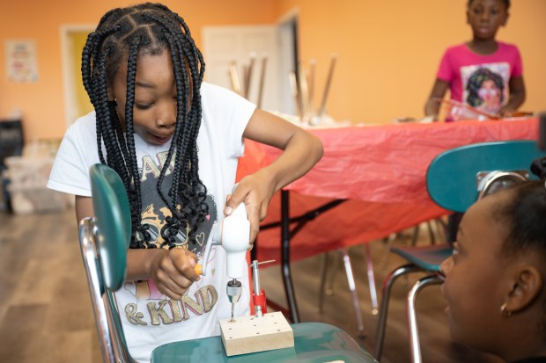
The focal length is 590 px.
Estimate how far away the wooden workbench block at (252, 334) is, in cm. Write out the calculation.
Edge pixels: (221, 339), (292, 328)
Physical size ≈ 8.7 cm
Size in the image = sqrt((292 - 221)^2 + (339 - 328)^2) = 72 px
Distance = focal length * physical size / size in the image = 590 * 8.7 / 72 = 71.3 cm
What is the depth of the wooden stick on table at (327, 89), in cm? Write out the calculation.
Edge pixels: (335, 54), (319, 117)
Physical size ≈ 27.7 cm
Size in the image = sqrt((335 - 319)^2 + (117 - 54)^2) = 65 px
Distance = focal length * physical size / size in the image = 590 * 27.7 / 65 = 251.4 cm
